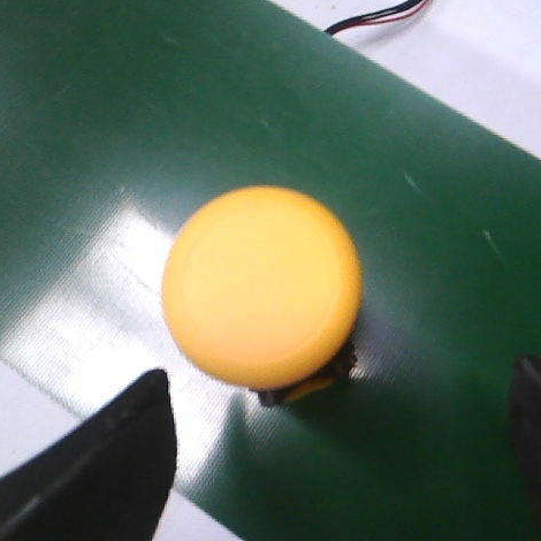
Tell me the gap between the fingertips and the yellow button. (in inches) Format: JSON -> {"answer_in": 1.3}
